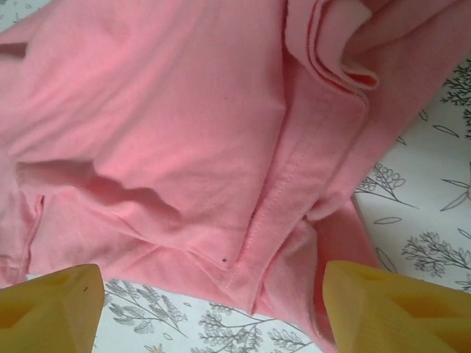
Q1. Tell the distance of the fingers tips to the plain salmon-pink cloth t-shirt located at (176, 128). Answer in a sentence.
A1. Right now, the plain salmon-pink cloth t-shirt is 9.9 cm from the gripper tips.

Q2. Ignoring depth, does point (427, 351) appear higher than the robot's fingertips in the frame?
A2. No.

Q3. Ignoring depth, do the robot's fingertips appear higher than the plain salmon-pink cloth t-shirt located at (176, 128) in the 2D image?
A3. No.

